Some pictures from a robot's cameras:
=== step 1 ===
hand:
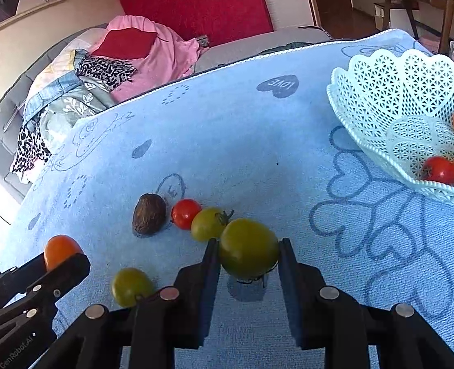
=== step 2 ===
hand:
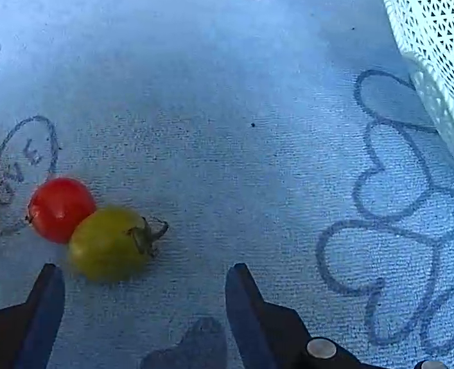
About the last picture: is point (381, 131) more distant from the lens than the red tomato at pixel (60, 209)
yep
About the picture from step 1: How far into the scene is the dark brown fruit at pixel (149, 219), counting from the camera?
Approximately 21.8 cm.
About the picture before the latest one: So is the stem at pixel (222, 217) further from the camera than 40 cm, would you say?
nope
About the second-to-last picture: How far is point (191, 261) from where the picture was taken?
19.8 cm, roughly.
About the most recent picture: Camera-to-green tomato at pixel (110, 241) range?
It's 13.2 cm away.
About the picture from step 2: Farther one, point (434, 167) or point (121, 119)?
Point (121, 119) is farther.
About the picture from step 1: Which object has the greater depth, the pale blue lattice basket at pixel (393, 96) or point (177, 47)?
Point (177, 47) is the more distant one.
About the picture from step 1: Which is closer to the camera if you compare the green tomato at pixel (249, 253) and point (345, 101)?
The green tomato at pixel (249, 253) is closest.
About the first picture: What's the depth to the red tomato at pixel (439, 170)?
Around 13.2 cm.
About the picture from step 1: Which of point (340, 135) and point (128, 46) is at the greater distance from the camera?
Point (128, 46) sits farther back.
